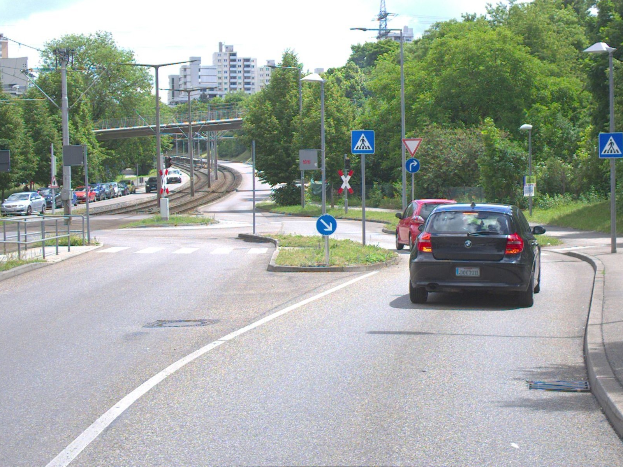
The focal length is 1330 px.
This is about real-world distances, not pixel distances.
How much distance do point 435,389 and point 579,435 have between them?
6.89ft

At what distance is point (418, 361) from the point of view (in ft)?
41.2

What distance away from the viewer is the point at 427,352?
13.2 m

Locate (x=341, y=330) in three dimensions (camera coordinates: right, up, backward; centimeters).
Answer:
(34, -110, -1518)

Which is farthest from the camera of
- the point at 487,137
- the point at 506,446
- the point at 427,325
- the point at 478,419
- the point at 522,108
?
the point at 522,108

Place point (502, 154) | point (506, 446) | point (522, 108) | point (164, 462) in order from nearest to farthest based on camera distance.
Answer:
point (164, 462) → point (506, 446) → point (502, 154) → point (522, 108)

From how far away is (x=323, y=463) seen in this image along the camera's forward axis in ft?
25.4

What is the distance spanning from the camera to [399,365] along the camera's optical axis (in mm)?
12208

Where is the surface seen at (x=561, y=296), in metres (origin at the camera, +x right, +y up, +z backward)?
(3.84, -0.97, -20.53)

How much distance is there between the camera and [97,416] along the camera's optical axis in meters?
9.37

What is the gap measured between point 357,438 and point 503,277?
9185mm

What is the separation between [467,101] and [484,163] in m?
10.3

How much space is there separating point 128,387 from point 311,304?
25.5ft

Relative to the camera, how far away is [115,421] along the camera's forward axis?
9104 mm

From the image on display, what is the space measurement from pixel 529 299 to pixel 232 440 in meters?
9.93

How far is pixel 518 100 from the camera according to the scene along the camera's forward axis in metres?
77.0

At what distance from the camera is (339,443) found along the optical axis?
8.36 metres

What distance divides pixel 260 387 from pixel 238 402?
0.71m

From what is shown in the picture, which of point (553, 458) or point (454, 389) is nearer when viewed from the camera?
point (553, 458)

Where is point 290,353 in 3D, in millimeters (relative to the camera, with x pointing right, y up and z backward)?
(-203, -1158, -13010)

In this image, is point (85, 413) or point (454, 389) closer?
point (85, 413)

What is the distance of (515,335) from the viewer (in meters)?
14.8

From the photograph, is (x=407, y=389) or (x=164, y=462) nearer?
(x=164, y=462)
